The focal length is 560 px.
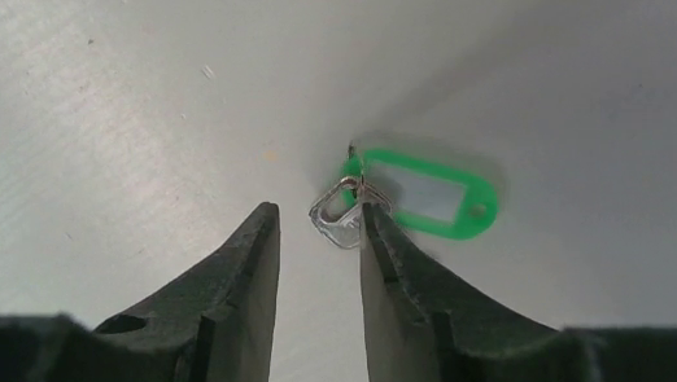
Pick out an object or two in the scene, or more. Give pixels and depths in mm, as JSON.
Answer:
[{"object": "bench", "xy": [30, 34], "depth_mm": 160}]

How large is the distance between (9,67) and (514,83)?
15.1cm

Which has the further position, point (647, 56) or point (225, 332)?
point (647, 56)

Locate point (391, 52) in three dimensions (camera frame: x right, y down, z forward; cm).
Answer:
(1.5, -4.0, 16.0)

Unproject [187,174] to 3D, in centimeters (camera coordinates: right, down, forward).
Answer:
(-4.7, -0.5, 17.3)

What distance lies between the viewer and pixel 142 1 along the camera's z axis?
15.6cm

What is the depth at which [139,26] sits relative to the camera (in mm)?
158

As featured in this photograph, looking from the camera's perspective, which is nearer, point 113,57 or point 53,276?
point 113,57

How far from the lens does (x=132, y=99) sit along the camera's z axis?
0.166 meters

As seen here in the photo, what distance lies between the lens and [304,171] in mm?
173

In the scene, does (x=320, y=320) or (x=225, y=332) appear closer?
(x=225, y=332)

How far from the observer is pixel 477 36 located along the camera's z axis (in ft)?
0.519

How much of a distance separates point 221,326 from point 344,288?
0.114m

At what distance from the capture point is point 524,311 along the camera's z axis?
0.188 meters

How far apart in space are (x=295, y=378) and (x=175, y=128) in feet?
0.314

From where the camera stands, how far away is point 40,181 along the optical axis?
175 millimetres

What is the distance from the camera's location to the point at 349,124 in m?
0.168
